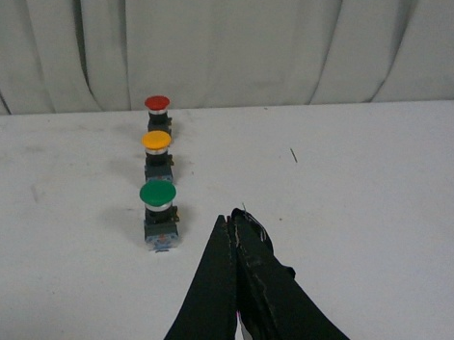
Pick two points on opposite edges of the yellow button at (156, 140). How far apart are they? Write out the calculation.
Actual size ~ 3.7 cm
Edges: (142, 140), (171, 140)
Size in pixels = 171 - 142 = 29 px
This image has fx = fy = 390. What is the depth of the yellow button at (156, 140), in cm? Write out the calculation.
Distance = focal length * actual size / size in pixels = 390 * 3.7 / 29 = 49.8 cm
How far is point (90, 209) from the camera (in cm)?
49.9
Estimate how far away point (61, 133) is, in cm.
66.5
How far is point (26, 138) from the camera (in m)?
0.656
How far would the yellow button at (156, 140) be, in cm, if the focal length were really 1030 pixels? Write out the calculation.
Distance = focal length * actual size / size in pixels = 1030 * 3.7 / 29 = 131.4 cm
